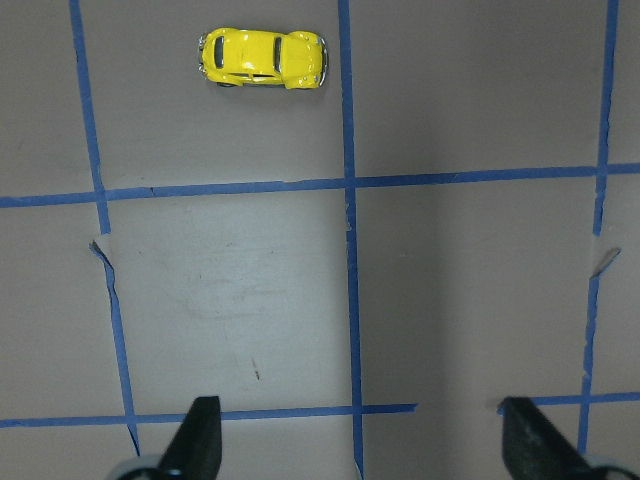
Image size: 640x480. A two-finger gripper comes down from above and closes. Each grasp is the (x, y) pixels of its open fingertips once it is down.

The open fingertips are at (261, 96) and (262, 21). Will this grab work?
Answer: Yes

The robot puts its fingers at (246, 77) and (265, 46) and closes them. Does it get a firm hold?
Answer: No

